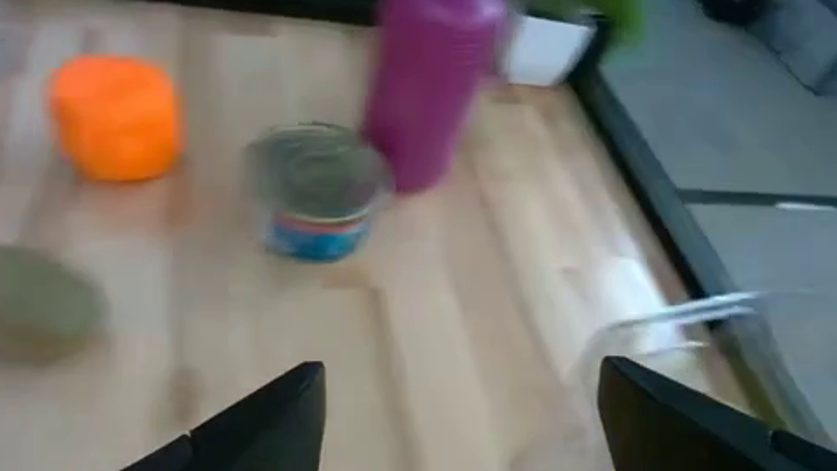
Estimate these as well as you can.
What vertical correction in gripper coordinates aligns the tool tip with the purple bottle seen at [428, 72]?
Up 0.060 m
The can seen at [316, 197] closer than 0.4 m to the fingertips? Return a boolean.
True
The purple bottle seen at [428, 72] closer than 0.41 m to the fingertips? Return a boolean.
True
